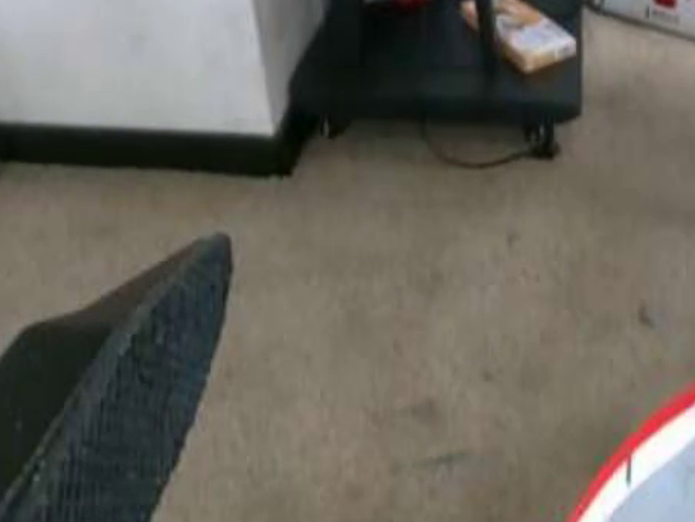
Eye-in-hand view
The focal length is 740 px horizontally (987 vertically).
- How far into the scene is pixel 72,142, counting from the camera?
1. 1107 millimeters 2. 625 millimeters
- 1. 1107 millimeters
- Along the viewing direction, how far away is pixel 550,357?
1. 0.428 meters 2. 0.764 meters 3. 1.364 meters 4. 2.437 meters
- 2. 0.764 meters
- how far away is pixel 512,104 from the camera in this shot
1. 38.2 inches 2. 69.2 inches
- 1. 38.2 inches
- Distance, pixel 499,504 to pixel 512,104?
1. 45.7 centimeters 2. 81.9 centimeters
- 1. 45.7 centimeters
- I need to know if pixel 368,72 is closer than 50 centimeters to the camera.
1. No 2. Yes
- 1. No
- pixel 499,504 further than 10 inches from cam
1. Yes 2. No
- 1. Yes
